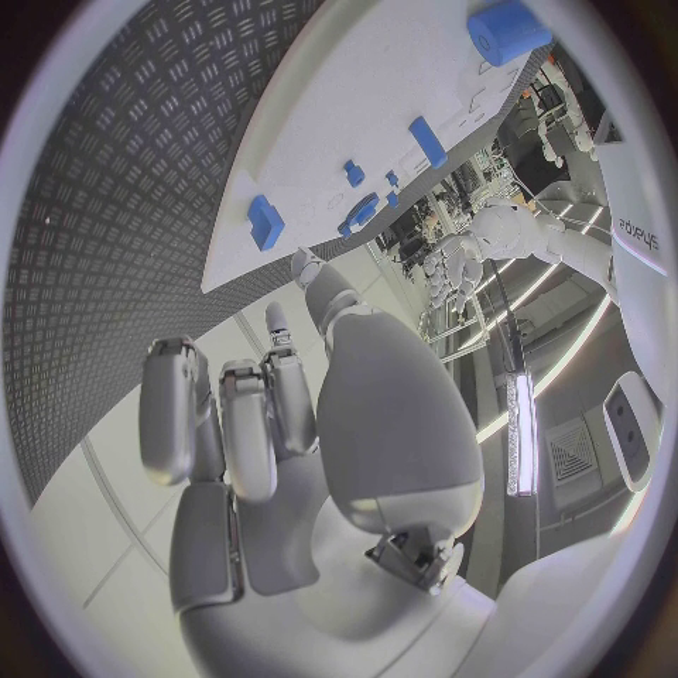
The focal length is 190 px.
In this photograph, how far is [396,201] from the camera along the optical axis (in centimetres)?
32.7

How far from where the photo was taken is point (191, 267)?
0.132 metres

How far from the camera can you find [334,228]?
0.307 metres

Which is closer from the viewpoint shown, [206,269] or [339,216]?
[206,269]

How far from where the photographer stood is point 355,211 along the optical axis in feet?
0.897

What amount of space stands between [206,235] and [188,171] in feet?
0.180

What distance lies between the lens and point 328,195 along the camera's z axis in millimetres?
190

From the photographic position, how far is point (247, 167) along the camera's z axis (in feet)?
0.285

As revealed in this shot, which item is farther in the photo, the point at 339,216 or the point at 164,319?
the point at 339,216

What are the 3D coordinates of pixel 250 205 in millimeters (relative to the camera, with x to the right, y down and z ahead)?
(-59, -78, 118)

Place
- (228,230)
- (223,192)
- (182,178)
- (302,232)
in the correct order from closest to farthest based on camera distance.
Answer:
(182,178)
(223,192)
(228,230)
(302,232)

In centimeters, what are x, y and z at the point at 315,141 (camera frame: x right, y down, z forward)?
(-1.1, -9.9, 9.5)

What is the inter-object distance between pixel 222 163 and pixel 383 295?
1.472m

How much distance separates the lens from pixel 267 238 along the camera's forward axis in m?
0.122

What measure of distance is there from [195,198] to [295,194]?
0.278ft

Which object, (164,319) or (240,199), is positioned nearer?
(240,199)

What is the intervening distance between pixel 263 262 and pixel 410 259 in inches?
76.83

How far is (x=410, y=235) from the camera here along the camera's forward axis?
175.6cm

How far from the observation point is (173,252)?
0.102m

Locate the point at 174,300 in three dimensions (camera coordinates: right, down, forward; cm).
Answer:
(-14.9, -3.0, 14.3)

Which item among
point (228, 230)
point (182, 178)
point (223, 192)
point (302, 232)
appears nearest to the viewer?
point (182, 178)

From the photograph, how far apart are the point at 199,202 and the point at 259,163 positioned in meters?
0.043

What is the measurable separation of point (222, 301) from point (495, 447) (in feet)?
9.416
